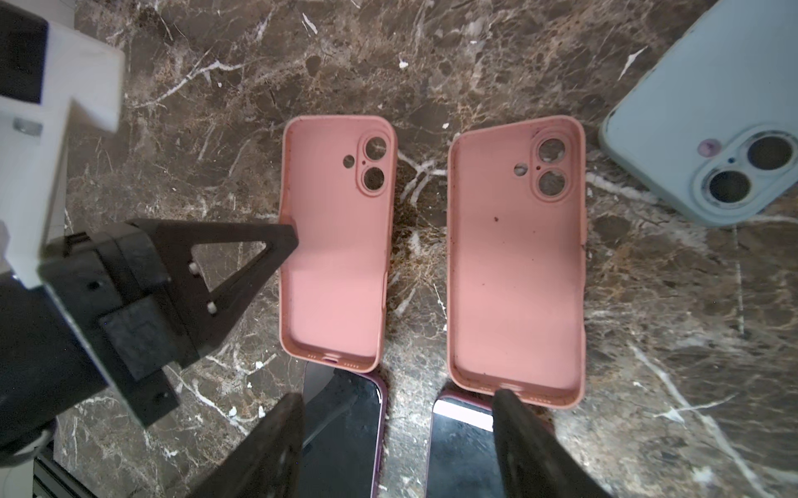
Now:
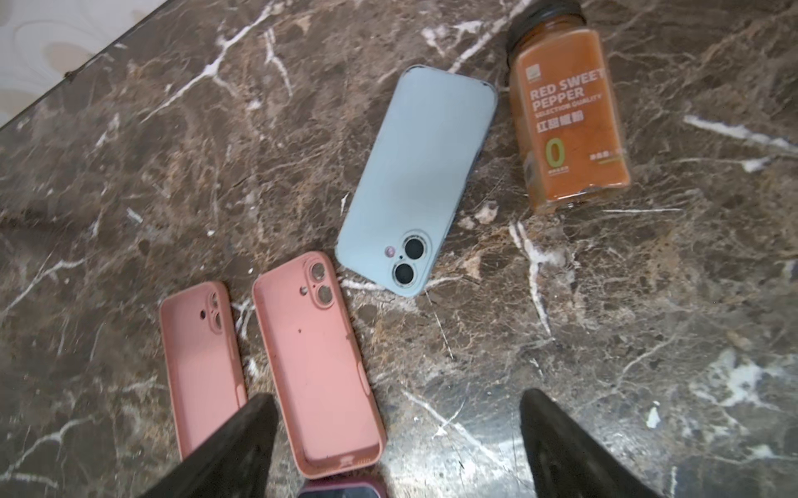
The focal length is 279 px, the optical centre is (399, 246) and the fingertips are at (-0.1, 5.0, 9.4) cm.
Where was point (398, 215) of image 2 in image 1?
[757, 97]
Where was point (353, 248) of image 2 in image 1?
[638, 129]
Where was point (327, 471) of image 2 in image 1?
[480, 388]
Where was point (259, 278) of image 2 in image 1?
[457, 137]
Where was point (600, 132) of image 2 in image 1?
out of view
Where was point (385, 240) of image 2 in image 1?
[709, 129]
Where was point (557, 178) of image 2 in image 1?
out of view
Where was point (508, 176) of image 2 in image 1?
out of view
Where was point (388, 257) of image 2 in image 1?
[702, 156]
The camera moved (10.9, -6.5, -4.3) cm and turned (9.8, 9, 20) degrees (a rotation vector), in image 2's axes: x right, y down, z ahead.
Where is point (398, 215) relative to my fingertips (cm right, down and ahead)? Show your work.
Match in image 1: (757, 97)
Lens distortion: small
With the camera's turn undone = (757, 97) rotated by (-9.8, -9, -20) degrees = (590, 89)
Disparity in x = 590 - 398 = 192 px
Pixels from centre = 590 - 399 = 191 px
Depth = (focal length · move right - pixels from centre · move ahead) / disparity = (279 · 10.9 - 191 · (-4.3)) / 192 = (3041.1 - (-821.3)) / 192 = 3862.4 / 192 = 20.1 cm
Right of the camera ≈ 0.0 cm
Down from the camera ≈ -2.1 cm
From the fingertips = (right, down, depth) - fingertips = (0.0, -2.1, 20.1) - (-0.1, 5.0, 9.4) = (0.1, -7.1, 10.7) cm
Between the fingers? no
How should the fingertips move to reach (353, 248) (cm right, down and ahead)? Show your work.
Match in image 1: (638, 129)
Lens distortion: small
With the camera's turn undone = (638, 129) rotated by (-9.8, -9, -20) degrees = (522, 135)
Disparity in x = 522 - 353 = 169 px
Pixels from centre = 522 - 399 = 123 px
Depth = (focal length · move right - pixels from centre · move ahead) / disparity = (279 · 10.9 - 123 · (-4.3)) / 169 = (3041.1 - (-528.9)) / 169 = 3570 / 169 = 21.1 cm
Right of the camera = (x - centre x) · depth / focal length = (353 - 399) · 21.1 / 279 = -3.5 cm
Down from the camera = (y - centre y) · depth / focal length = (248 - 246) · 21.1 / 279 = 0.2 cm
From the fingertips = (right, down, depth) - fingertips = (-3.5, 0.2, 21.1) - (-0.1, 5.0, 9.4) = (-3.4, -4.8, 11.7) cm
Between the fingers? no
